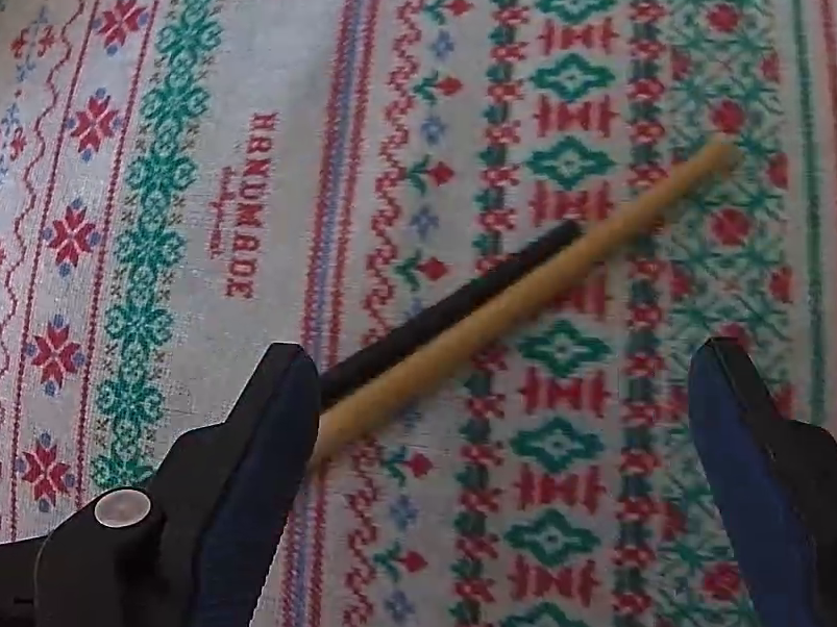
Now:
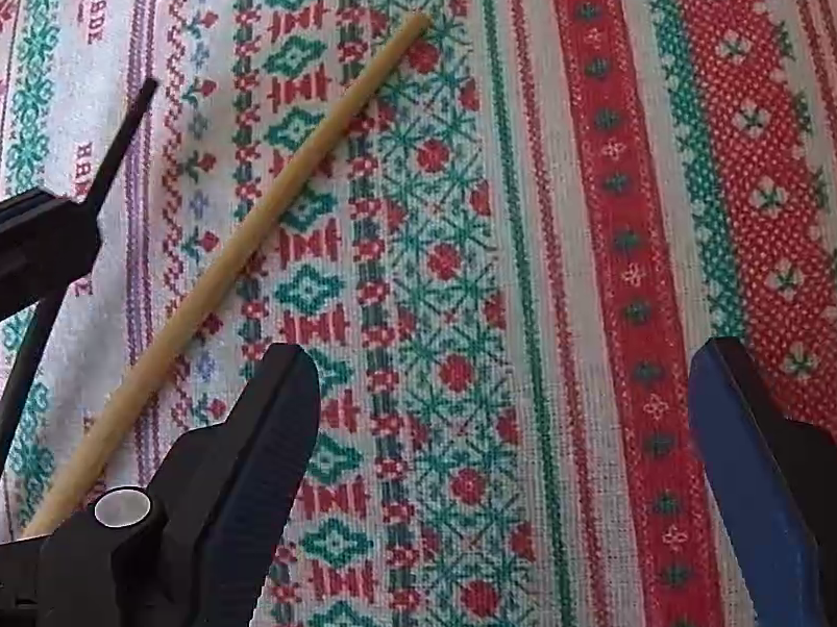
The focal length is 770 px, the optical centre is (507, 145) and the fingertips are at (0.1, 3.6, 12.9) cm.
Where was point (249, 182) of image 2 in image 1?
[499, 211]
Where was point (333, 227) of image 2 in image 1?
[603, 280]
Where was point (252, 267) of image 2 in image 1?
[501, 321]
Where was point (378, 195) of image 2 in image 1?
[663, 257]
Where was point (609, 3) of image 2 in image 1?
out of view
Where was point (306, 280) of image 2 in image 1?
[562, 337]
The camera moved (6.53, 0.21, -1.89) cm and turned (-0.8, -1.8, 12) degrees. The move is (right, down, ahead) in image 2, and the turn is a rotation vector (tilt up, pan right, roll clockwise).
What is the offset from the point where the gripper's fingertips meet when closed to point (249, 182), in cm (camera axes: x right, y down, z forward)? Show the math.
Same point in image 1: (499, 211)
Lens distortion: small
With the camera's turn undone = (499, 211) rotated by (0.8, 1.8, -12) degrees = (536, 198)
Shift in x = 536 − 249 = 287 px
Pixels from centre = 536 − 507 = 29 px
Depth = (focal length × move right − pixels from centre × move ahead) ÷ shift = (770 × 6.53 − 29 × (-1.89)) ÷ 287 = (5028.1 − (-54.81)) ÷ 287 = 5082.91 ÷ 287 = 17.7 cm
Right of the camera ≈ -6.2 cm
Down from the camera ≈ 0.9 cm
From the fingertips = (right, down, depth) − fingertips = (-6.2, 0.9, 17.7) − (0.1, 3.6, 12.9) = (-6.3, -2.7, 4.8) cm
Would the fingertips close on that exact spot? no
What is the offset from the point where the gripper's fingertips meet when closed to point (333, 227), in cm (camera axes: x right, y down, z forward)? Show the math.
Same point in image 1: (603, 280)
Lens distortion: small
With the camera's turn undone = (603, 280) rotated by (0.8, 1.8, -12) degrees = (652, 244)
Shift in x = 652 − 333 = 319 px
Pixels from centre = 652 − 507 = 145 px
Depth = (focal length × move right − pixels from centre × move ahead) ÷ shift = (770 × 6.53 − 145 × (-1.89)) ÷ 319 = (5028.1 − (-274.05)) ÷ 319 = 5302.15 ÷ 319 = 16.6 cm
Right of the camera = (x − centre x) × depth ÷ focal length = (333 − 507) × 16.6 ÷ 770 = -3.8 cm
Down from the camera = (y − centre y) × depth ÷ focal length = (227 − 145) × 16.6 ÷ 770 = 1.8 cm
From the fingertips = (right, down, depth) − fingertips = (-3.8, 1.8, 16.6) − (0.1, 3.6, 12.9) = (-3.9, -1.8, 3.7) cm
Would the fingertips close on that exact spot? no
